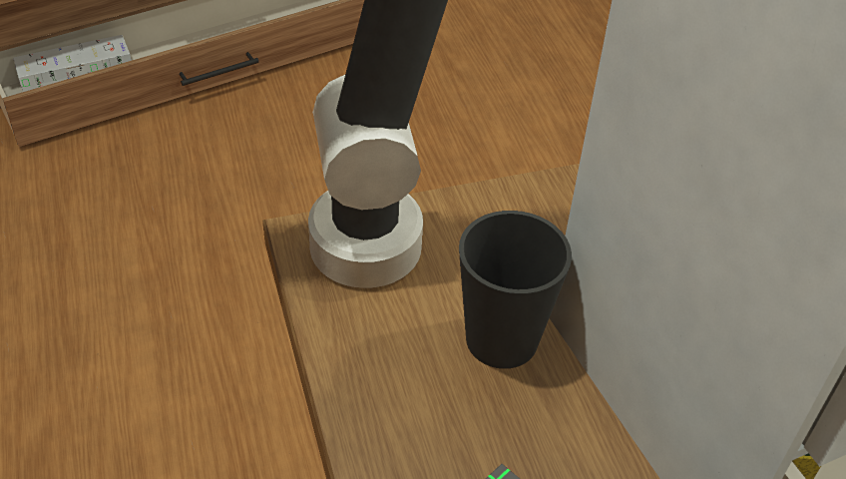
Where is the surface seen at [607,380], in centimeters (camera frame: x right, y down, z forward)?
(11.8, 9.0, 66.7)

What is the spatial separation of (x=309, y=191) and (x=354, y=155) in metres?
1.336

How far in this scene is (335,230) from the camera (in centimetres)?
72.4

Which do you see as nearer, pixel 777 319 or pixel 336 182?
pixel 777 319

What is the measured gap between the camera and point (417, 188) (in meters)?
1.988

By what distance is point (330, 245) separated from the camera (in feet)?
2.345

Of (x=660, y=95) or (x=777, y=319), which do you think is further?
(x=660, y=95)

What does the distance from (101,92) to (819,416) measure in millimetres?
1760

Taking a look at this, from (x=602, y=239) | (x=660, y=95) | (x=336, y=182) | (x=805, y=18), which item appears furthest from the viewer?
(x=336, y=182)

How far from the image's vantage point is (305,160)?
6.659ft

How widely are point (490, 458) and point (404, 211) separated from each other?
0.191 metres

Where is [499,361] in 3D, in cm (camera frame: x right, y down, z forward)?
(5.0, 8.0, 68.4)

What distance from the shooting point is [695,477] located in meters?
0.597

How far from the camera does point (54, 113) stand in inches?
78.41

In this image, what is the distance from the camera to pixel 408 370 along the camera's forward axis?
687mm

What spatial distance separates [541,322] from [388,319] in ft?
0.375

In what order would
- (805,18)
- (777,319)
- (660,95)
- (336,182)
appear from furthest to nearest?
(336,182), (660,95), (777,319), (805,18)

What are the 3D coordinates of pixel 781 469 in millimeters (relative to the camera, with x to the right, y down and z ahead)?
(180, 115, 522)

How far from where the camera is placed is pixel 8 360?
1676 mm

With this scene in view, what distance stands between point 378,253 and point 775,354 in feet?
0.976

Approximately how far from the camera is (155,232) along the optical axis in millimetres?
1883

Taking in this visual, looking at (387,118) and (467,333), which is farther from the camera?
(467,333)

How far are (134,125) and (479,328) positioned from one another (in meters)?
1.570
